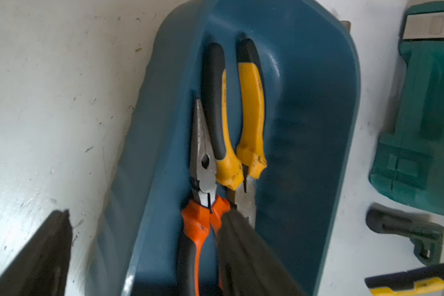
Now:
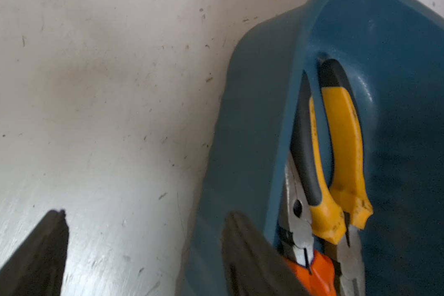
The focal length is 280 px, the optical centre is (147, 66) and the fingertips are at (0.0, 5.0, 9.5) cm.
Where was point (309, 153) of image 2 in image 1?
[218, 117]
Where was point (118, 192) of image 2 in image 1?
[47, 145]
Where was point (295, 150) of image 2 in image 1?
[209, 114]
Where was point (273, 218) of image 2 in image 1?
[181, 169]
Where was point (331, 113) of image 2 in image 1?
[243, 84]
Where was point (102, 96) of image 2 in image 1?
[34, 59]
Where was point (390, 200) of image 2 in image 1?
[283, 157]
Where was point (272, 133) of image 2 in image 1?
[173, 101]
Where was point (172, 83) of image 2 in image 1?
[102, 51]
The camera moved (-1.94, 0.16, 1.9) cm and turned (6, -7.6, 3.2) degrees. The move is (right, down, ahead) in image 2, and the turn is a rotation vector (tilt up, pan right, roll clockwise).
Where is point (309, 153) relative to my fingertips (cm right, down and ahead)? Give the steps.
Match in image 1: (218, 117)
Lens distortion: small
With the camera's turn undone = (218, 117) rotated by (-6, 7.6, -3.2) degrees = (265, 146)
Disparity in x = 265 - 309 = -44 px
Pixels from centre = 265 - 147 = 118 px
Depth = (focal length * move right - pixels from centre * move ahead) / disparity = (280 * (-1.94) - 118 * 1.9) / (-44) = (-543.2 - 224.2) / (-44) = -767.4 / (-44) = 17.4 cm
Right of the camera ≈ 10.1 cm
Down from the camera ≈ 5.1 cm
From the fingertips = (right, down, depth) - fingertips = (10.1, 5.1, 17.4) - (0.0, 5.0, 9.5) = (10.1, 0.1, 7.9) cm
Between the fingers? no
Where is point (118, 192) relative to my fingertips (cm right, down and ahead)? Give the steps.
Match in image 1: (47, 145)
Lens distortion: small
With the camera's turn undone = (47, 145) rotated by (-6, 7.6, -3.2) degrees = (90, 179)
Disparity in x = 90 - 118 = -28 px
Pixels from centre = 90 - 147 = -57 px
Depth = (focal length * move right - pixels from centre * move ahead) / disparity = (280 * (-1.94) - (-57) * 1.9) / (-28) = (-543.2 - (-108.3)) / (-28) = -434.9 / (-28) = 15.5 cm
Right of the camera ≈ -1.6 cm
Down from the camera ≈ 6.6 cm
From the fingertips = (right, down, depth) - fingertips = (-1.6, 6.6, 15.5) - (0.0, 5.0, 9.5) = (-1.6, 1.6, 6.0) cm
Between the fingers? no
